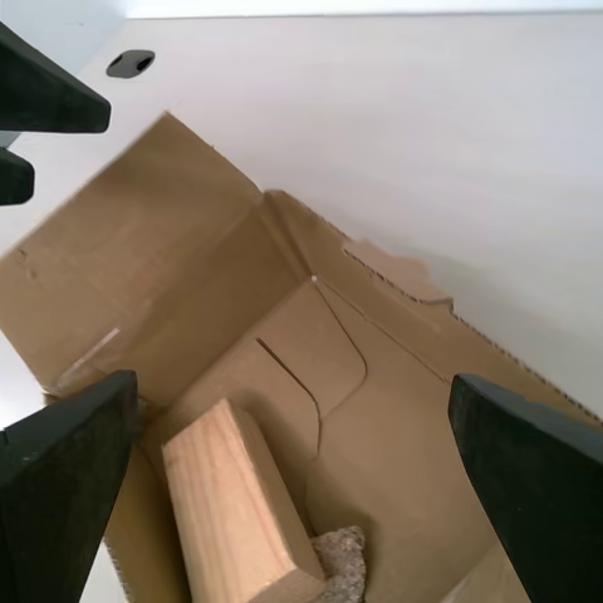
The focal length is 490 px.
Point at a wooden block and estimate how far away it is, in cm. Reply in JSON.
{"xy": [248, 553], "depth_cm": 24.7}
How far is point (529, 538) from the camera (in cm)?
8.0
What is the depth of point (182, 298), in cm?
32.8
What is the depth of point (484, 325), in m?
0.326
